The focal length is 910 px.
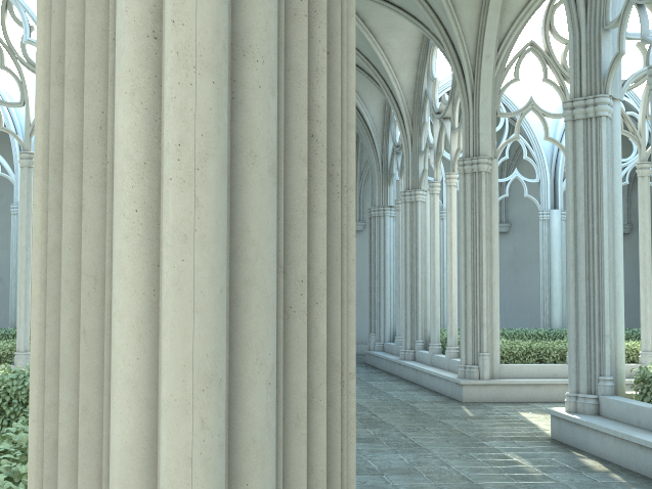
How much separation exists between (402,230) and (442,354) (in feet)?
9.55

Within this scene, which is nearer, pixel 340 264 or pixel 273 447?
pixel 273 447

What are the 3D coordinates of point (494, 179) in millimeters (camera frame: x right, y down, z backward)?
(2852, -1100, -15546)

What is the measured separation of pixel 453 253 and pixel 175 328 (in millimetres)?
15691

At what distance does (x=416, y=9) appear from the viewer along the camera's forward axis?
1626cm

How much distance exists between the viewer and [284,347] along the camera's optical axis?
1.88 m

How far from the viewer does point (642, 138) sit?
16055mm

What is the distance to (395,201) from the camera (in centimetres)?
2182

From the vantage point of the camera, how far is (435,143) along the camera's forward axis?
18615 millimetres

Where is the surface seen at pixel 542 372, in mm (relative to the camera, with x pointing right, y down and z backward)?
(3651, 2167, -15507)

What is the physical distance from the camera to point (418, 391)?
16702 millimetres

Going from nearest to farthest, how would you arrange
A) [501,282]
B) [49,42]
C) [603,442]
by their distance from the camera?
[49,42] < [603,442] < [501,282]

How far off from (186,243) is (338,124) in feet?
1.64

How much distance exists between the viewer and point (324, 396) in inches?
75.3

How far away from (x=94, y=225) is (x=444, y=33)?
47.6 feet

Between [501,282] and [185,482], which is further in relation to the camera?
[501,282]

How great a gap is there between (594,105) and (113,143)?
32.1ft

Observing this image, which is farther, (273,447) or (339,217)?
(339,217)

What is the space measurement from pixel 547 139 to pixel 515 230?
1314cm

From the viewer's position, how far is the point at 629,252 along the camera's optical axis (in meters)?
29.2

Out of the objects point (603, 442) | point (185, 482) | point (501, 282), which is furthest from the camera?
point (501, 282)

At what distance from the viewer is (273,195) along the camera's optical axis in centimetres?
183

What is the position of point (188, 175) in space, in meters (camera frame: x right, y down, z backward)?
(-0.26, -0.13, -1.68)
